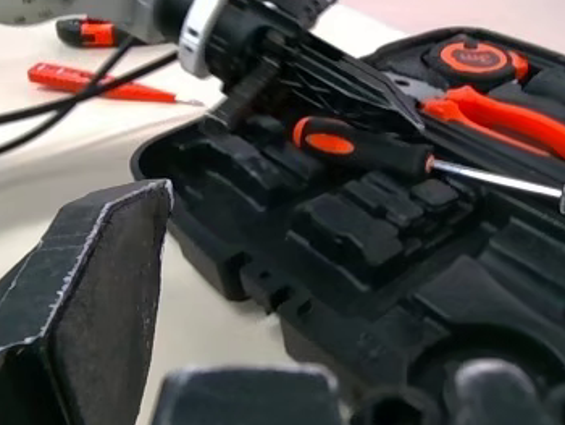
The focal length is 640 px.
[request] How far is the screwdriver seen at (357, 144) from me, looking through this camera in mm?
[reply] 322 mm.
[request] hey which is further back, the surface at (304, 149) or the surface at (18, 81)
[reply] The surface at (18, 81).
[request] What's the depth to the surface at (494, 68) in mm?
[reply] 396 mm.
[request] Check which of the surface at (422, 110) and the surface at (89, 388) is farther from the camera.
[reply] The surface at (422, 110).
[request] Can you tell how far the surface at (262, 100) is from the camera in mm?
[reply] 325 mm.
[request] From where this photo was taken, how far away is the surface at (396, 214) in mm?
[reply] 287 mm.
